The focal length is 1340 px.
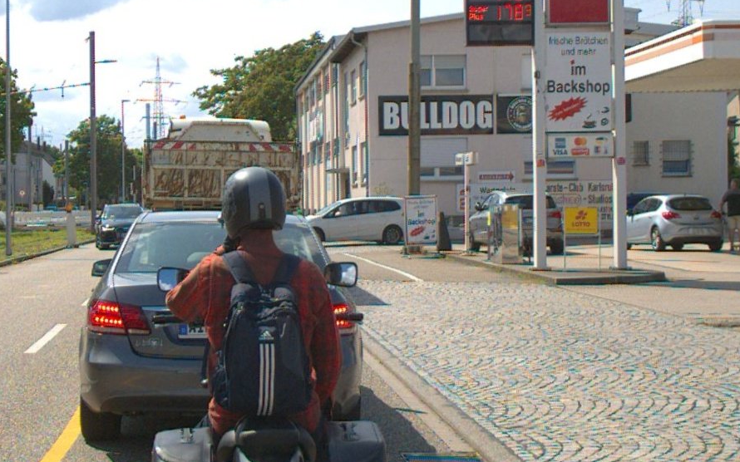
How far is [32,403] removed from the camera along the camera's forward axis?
1029 centimetres

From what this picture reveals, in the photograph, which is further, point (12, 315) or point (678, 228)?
point (678, 228)

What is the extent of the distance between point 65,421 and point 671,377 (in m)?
4.99

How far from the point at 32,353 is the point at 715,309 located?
914cm

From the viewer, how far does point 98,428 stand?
8.48 m

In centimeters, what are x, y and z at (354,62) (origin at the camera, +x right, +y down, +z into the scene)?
(-63, -651, 5452)

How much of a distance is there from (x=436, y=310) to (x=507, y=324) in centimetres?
209

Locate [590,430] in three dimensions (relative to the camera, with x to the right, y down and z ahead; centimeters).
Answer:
(145, 125, 904)

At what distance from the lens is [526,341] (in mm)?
14448

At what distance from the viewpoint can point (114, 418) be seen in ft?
27.0

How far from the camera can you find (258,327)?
4.54 m

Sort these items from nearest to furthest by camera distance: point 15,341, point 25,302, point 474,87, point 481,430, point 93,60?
point 481,430 < point 15,341 < point 25,302 < point 474,87 < point 93,60

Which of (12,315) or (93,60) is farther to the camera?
(93,60)

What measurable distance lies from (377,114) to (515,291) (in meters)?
28.5

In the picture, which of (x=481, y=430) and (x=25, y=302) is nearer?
(x=481, y=430)

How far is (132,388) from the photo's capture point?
7818 mm

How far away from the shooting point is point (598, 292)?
70.1 ft

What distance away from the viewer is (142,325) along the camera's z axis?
25.9ft

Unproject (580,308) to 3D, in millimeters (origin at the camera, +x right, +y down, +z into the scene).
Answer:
(2792, 986, 18256)

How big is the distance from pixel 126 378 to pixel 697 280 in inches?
705

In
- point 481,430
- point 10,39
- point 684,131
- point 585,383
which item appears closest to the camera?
point 481,430

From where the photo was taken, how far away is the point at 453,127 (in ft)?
165

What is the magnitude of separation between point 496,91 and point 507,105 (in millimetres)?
612
